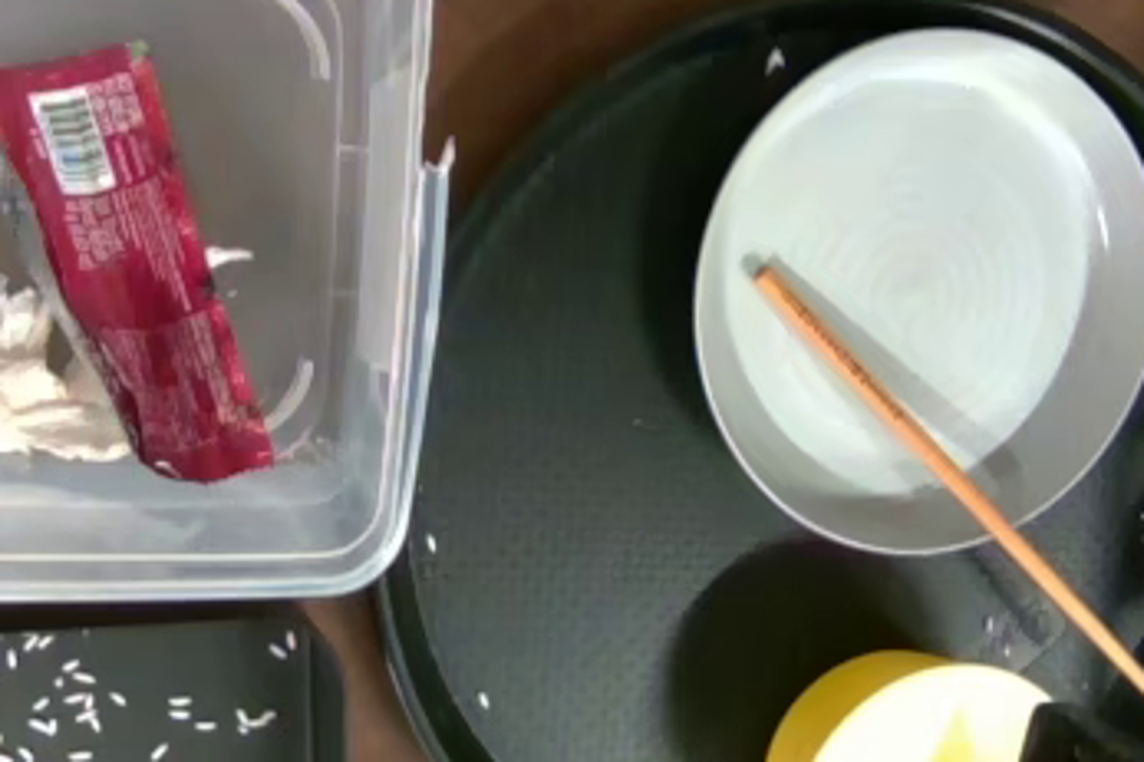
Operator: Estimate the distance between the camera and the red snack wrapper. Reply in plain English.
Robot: It's 31.4cm away.
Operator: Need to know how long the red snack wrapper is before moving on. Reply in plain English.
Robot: Looks like 13.4cm.
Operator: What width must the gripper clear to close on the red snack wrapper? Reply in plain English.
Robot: My estimate is 4.5cm.
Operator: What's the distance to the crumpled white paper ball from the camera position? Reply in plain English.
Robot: That's 31.5cm.
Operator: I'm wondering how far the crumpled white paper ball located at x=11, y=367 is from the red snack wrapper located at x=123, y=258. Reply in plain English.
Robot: They're about 4.7cm apart.
